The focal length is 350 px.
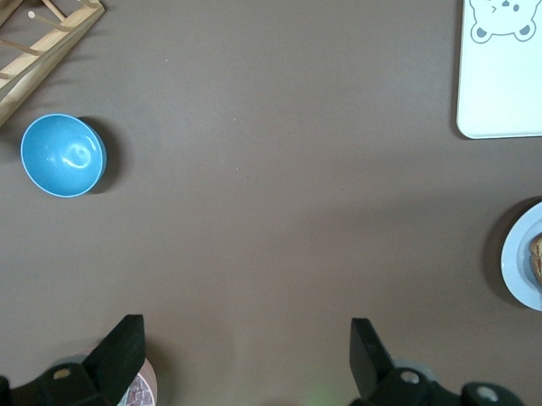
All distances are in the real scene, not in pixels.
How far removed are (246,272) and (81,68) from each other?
0.458m

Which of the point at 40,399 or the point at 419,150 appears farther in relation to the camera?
the point at 419,150

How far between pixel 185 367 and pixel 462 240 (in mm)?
588

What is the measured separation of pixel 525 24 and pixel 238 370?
0.800m

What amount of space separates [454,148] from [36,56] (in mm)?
707

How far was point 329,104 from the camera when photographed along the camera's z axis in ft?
1.967

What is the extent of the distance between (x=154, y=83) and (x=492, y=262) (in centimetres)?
69.2

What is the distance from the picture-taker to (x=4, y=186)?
630 mm

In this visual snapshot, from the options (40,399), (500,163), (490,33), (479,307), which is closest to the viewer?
(40,399)

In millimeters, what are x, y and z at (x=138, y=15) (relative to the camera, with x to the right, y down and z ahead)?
(-219, -310, 575)

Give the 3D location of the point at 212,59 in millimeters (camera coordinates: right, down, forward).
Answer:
(-98, -242, 588)

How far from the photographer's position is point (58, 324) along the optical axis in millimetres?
680

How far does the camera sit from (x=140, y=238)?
2.122ft

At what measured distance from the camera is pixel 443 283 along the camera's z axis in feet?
2.157

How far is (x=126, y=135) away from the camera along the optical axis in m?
0.612

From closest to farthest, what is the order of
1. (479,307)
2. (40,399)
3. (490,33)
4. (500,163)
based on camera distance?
(40,399), (490,33), (500,163), (479,307)

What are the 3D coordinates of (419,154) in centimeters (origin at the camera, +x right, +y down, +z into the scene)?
(26.1, -8.5, 61.4)

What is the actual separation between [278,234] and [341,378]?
32.6 centimetres

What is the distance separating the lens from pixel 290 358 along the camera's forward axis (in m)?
0.688

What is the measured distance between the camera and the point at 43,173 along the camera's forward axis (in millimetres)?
591

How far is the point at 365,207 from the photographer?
0.632 meters

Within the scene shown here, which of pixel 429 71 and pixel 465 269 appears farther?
pixel 465 269

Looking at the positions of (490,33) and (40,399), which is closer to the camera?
(40,399)
